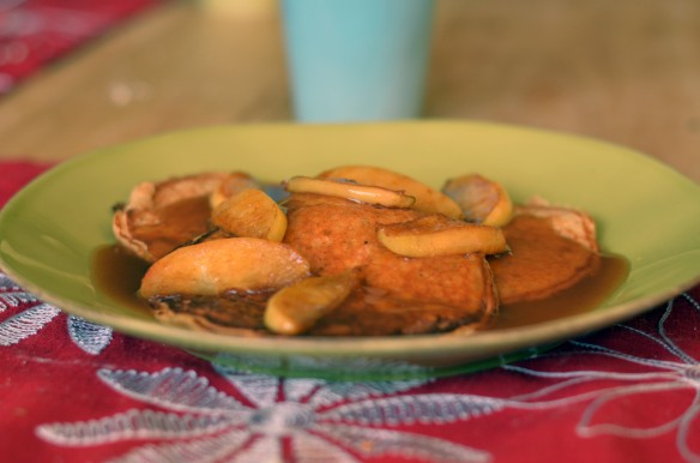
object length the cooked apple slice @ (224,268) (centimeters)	6
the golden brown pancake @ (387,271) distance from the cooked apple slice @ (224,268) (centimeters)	6
